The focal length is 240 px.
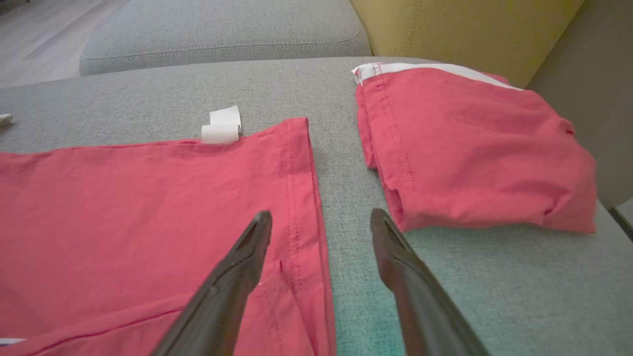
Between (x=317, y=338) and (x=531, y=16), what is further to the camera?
(x=531, y=16)

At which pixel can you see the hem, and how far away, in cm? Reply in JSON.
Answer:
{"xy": [301, 198], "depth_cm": 15.4}

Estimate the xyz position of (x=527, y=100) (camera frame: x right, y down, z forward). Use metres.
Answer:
(0.172, -0.080, 0.192)

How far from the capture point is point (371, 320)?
12.3cm

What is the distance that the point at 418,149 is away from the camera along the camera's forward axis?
0.518 ft

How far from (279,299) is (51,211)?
158 mm

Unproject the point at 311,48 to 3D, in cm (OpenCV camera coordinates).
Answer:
(-0.8, -25.9, 42.1)

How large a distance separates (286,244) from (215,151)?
0.092 m

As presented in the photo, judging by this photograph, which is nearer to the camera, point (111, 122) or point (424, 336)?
point (424, 336)

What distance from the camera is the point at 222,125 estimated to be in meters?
0.180

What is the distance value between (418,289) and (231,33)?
1.595 feet

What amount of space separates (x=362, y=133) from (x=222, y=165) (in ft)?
0.367

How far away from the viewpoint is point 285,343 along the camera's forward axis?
0.107m

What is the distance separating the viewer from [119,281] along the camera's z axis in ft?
0.407

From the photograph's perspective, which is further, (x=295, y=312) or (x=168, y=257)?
(x=168, y=257)

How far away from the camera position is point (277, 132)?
7.22 inches

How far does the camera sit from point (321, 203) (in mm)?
160

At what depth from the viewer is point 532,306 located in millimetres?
130
